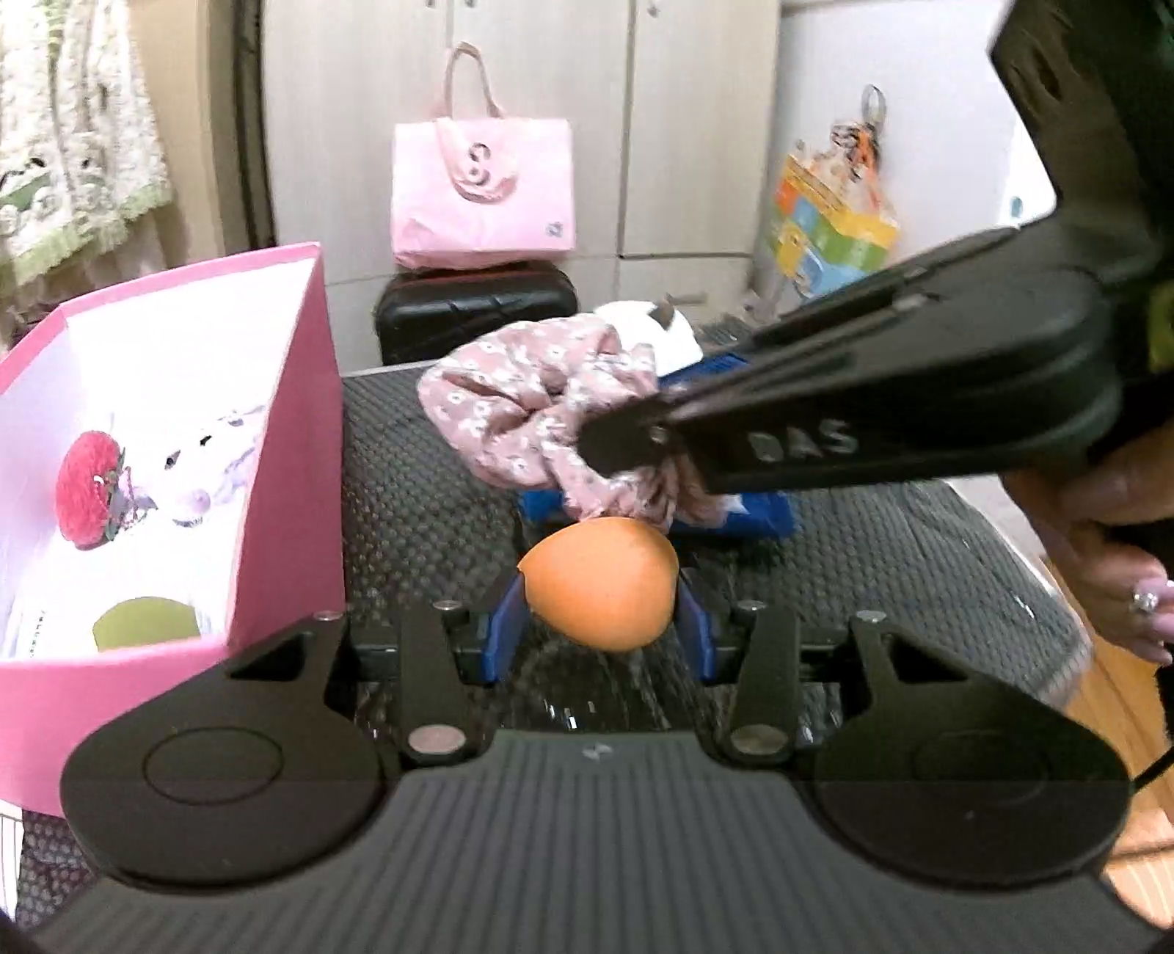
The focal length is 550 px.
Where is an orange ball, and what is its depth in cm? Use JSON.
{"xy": [599, 584], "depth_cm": 13.4}
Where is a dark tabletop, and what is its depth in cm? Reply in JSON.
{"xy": [426, 470], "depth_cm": 29.4}
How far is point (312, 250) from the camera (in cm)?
28.0
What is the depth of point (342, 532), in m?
0.245
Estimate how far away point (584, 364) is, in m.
0.174
